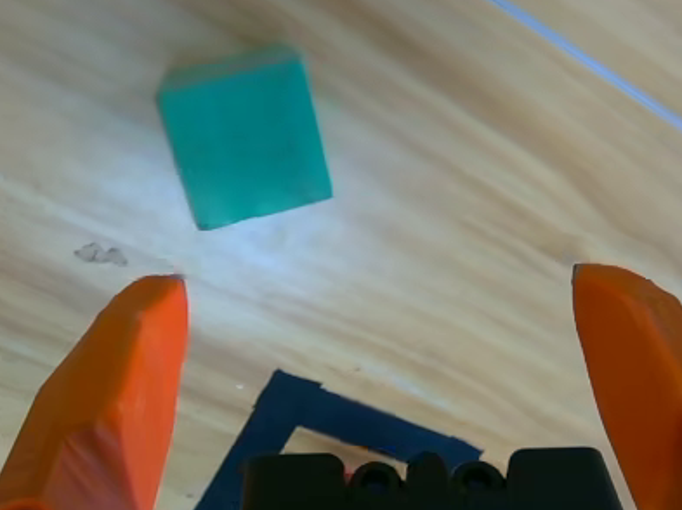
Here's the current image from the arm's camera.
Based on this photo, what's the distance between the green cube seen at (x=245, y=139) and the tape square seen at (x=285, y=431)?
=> Approximately 13.7 cm.
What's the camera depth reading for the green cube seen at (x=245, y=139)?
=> Approximately 18.6 cm.
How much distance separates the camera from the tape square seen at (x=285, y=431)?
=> Approximately 27.7 cm.
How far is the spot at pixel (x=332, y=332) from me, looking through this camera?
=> Approximately 26.2 cm.
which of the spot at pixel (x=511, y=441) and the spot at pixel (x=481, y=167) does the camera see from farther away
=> The spot at pixel (x=511, y=441).
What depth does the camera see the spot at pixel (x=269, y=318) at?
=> Approximately 25.5 cm.
